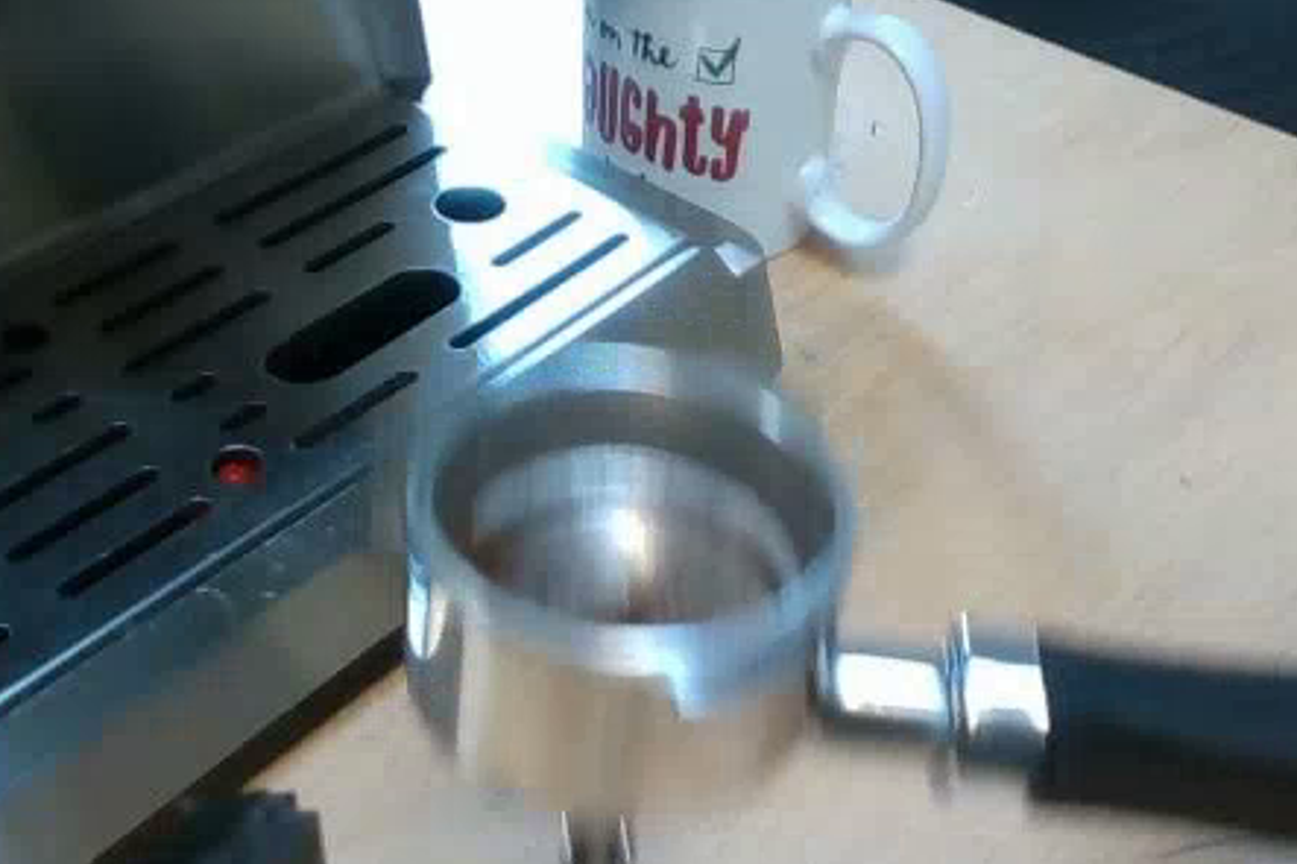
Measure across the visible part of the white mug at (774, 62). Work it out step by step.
Real size ≈ 10.6 cm
Edges: (584, 62), (935, 62)
Apparent size = 935 - 584 = 351 px
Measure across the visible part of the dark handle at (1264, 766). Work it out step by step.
Real size ≈ 2.3 cm
Edges: (1260, 829), (1272, 671)
Apparent size = √((1272 - 1260)² + (829 - 671)²) = 158 px
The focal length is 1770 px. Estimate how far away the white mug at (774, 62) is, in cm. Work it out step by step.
Depth = focal length × real size / apparent size = 1770 × 10.6 / 351 = 53.5 cm
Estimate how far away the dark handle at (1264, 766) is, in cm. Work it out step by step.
Depth = focal length × real size / apparent size = 1770 × 2.3 / 158 = 25.8 cm
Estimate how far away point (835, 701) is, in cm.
25.2
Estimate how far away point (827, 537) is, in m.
0.25
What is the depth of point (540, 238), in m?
0.46
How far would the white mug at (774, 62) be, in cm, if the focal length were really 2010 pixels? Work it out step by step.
Depth = focal length × real size / apparent size = 2010 × 10.6 / 351 = 60.7 cm
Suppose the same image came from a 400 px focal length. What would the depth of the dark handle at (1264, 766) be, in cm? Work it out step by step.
Depth = focal length × real size / apparent size = 400 × 2.3 / 158 = 5.8 cm
